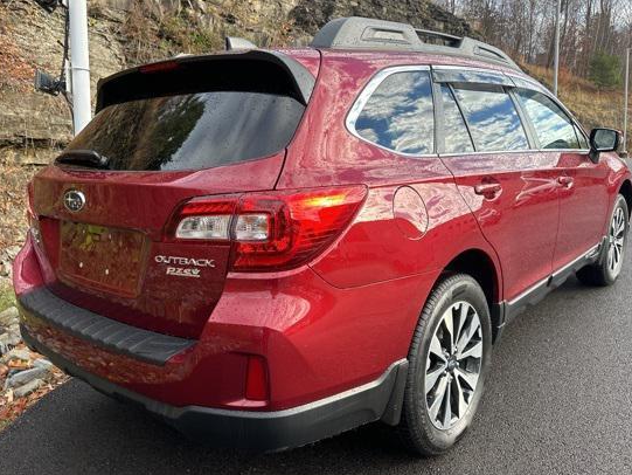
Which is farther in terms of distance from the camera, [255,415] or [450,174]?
[450,174]

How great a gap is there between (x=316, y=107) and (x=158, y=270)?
87cm

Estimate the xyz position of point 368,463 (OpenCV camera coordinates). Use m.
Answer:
(0.24, 1.05, 2.51)

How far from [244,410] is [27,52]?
426 inches

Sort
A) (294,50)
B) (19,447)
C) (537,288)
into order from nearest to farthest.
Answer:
(294,50), (19,447), (537,288)

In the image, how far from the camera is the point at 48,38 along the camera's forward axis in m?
10.8

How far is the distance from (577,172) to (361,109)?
2378mm

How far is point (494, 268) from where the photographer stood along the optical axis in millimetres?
2898

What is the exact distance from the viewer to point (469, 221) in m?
2.58

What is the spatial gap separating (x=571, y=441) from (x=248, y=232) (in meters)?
1.98

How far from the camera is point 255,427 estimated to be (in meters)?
1.86

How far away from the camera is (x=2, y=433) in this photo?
2932 millimetres

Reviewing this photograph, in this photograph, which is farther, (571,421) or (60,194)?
(571,421)

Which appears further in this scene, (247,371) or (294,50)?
(294,50)

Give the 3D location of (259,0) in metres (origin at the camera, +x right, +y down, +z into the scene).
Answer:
(-1.99, -8.37, 19.14)

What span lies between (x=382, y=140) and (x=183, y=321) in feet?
3.64

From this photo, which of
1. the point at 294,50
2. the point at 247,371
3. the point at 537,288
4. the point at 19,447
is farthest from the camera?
the point at 537,288

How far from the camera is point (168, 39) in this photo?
14.1m

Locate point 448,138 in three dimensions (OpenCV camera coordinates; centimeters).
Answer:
(66, -49, 273)

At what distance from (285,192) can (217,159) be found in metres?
0.33

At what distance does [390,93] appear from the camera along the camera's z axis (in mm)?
2481

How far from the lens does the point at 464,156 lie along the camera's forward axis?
9.04 ft

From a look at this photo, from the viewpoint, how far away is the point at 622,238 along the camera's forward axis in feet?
17.4
